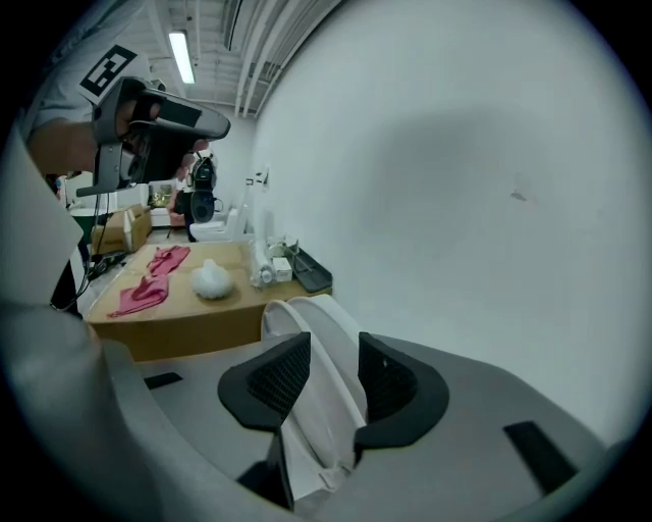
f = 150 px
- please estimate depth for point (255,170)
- 1933 mm
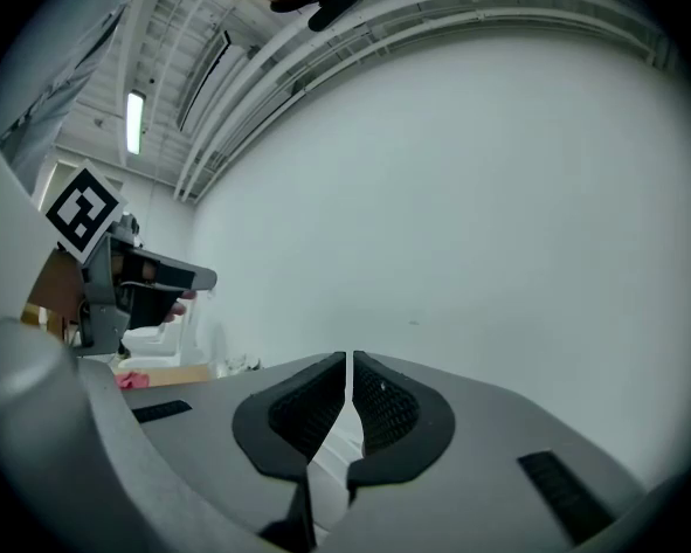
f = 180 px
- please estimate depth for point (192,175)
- 1892 mm
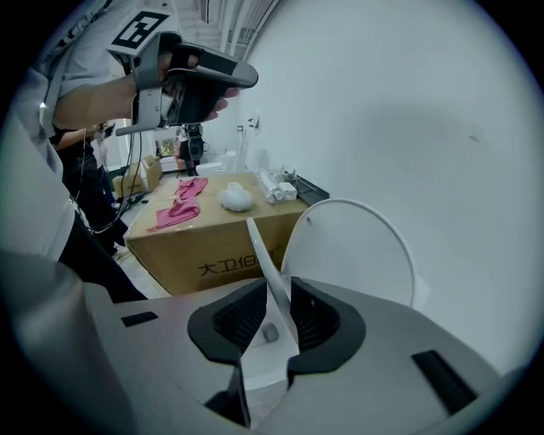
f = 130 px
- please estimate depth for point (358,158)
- 374 mm
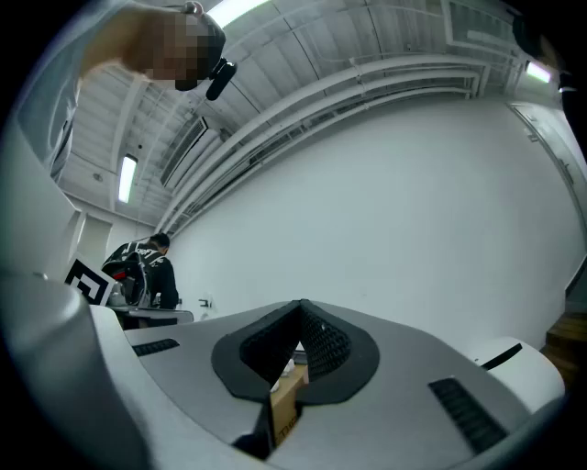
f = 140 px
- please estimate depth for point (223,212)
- 1828 mm
